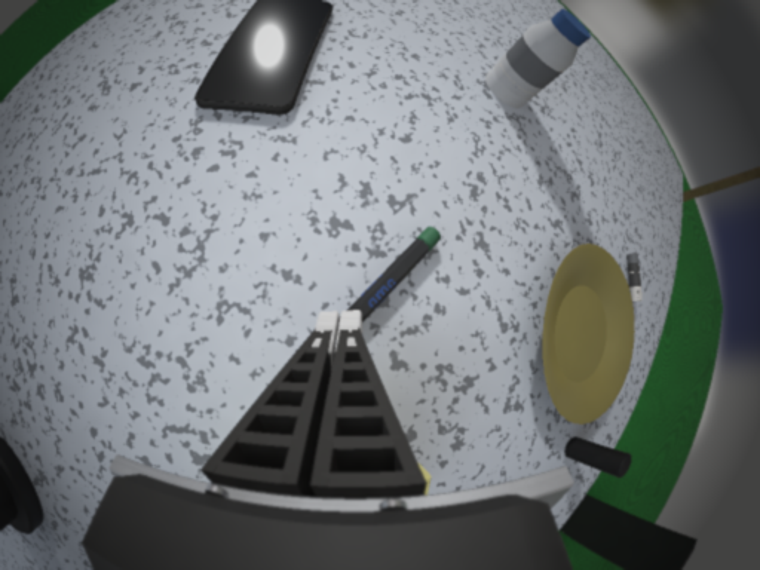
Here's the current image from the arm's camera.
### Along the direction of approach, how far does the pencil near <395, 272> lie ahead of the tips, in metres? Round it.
0.03 metres

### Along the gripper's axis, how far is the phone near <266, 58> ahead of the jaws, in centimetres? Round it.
9 centimetres

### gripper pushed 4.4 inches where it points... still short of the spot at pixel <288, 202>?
No

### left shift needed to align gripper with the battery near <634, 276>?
No

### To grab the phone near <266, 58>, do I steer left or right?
Left

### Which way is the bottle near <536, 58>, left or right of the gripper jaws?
Right

